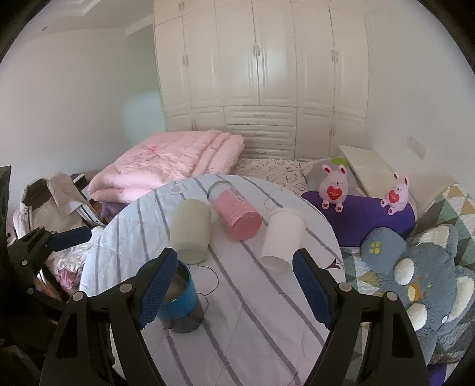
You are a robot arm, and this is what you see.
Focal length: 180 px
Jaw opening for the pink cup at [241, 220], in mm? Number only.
60
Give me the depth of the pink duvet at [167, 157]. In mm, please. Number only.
1129
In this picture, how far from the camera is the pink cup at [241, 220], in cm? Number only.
31.5
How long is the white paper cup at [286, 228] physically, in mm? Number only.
106
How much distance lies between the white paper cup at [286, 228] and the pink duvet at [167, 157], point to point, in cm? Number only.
105.3
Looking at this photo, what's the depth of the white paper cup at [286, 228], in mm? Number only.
283
